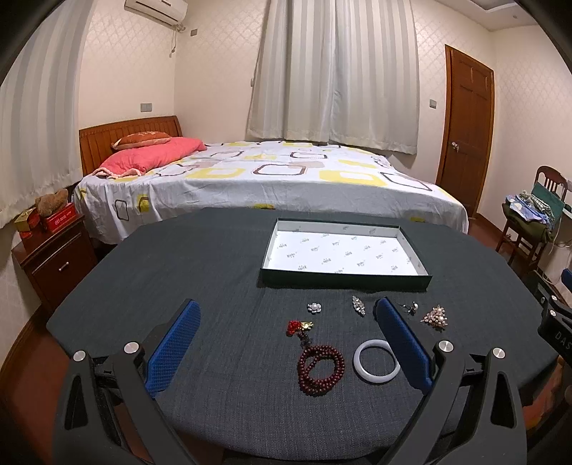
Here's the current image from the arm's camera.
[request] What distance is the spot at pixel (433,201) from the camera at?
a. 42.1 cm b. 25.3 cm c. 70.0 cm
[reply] c. 70.0 cm
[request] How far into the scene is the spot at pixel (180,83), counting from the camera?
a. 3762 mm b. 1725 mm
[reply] b. 1725 mm
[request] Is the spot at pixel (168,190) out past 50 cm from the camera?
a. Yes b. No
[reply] a. Yes
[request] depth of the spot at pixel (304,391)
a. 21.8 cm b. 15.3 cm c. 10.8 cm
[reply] a. 21.8 cm
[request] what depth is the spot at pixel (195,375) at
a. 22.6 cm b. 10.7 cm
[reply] a. 22.6 cm
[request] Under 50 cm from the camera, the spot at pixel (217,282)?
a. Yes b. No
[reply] a. Yes
